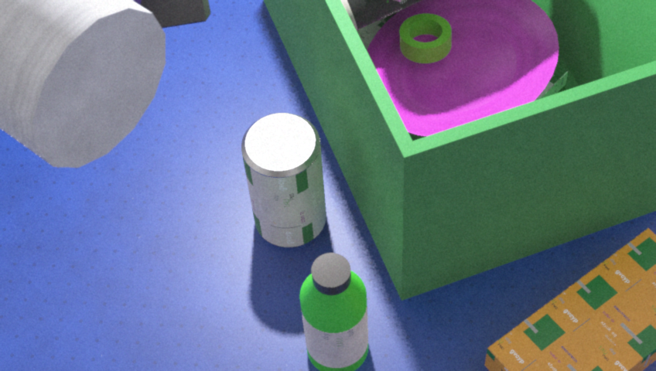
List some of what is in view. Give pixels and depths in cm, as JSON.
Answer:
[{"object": "plate", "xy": [476, 65], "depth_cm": 109.1}]

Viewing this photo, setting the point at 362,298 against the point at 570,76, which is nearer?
the point at 362,298

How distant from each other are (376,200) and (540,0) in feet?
1.033

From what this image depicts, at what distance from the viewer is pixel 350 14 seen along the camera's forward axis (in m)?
1.067

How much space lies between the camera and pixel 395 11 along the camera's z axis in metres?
1.087

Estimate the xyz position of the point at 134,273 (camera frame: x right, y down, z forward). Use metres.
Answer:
(-0.173, 0.079, 1.049)

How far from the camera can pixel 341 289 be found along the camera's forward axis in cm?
88.7

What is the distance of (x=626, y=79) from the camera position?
2.848 feet

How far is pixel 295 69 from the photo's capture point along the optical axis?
1.165 m

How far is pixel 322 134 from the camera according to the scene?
1124 mm

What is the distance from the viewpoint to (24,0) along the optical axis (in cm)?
53.2

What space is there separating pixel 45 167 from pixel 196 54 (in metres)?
0.191

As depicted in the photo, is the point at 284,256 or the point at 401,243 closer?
the point at 401,243

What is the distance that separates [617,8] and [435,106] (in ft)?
0.604

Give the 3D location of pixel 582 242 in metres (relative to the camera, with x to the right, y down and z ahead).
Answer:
(0.227, 0.051, 1.046)

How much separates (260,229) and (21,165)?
250 millimetres

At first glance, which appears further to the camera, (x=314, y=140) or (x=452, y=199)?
(x=314, y=140)

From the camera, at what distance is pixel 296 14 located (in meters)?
1.065
